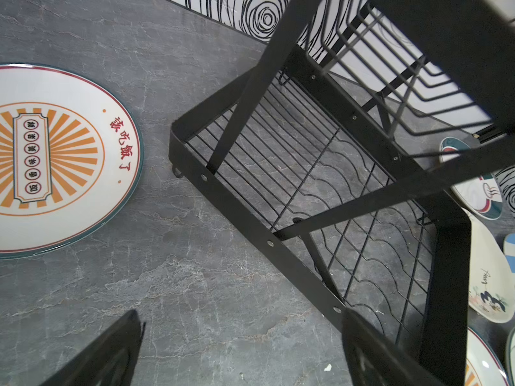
The gripper is lined up with the sunburst plate at (32, 160) once it moves 21.6cm left and 1.8cm up.
Seen from the wrist camera, the black dish rack at (320, 174) is offset from the fingertips by 12.6cm right.
Along the tool axis, the sunburst plate at (32, 160) sits beyond the tool tip by 15.9cm.
